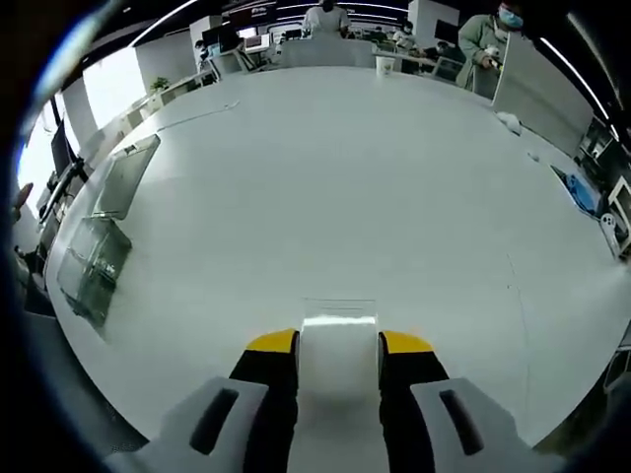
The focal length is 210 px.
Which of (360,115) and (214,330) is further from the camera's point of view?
(360,115)

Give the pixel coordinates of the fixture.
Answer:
(94, 258)

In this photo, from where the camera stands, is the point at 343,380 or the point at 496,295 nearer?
the point at 343,380

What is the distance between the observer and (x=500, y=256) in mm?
148

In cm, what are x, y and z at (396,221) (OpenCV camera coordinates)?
(5.7, -1.6, 17.2)

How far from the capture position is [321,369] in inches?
4.10

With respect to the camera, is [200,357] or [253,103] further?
[253,103]

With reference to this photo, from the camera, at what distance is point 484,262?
0.146 m

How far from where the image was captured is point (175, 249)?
0.516 feet

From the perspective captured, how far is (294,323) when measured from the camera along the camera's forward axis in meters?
0.124

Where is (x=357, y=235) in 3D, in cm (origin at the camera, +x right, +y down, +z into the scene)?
(2.1, -0.4, 16.4)

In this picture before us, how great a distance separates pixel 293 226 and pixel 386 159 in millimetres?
141

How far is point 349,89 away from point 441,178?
0.403 m

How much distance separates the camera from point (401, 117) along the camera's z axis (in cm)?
31.7

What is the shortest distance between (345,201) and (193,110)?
625 mm

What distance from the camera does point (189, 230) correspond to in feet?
0.558

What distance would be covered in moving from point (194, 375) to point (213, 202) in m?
0.165

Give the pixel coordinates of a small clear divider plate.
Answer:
(338, 320)

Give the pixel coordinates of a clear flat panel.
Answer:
[125, 175]

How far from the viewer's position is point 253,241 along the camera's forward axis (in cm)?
16.1
